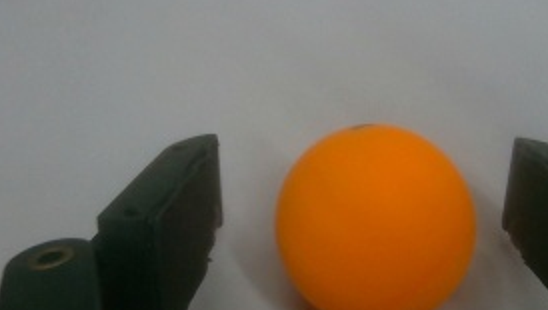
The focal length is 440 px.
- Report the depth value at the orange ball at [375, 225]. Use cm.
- 7.9cm
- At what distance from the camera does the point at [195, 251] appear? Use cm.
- 8.2cm
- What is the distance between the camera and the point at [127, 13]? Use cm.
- 16.1cm
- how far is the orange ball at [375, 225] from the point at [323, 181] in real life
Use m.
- 0.013m
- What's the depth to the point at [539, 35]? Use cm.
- 13.7cm
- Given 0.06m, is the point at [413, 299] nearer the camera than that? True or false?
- false
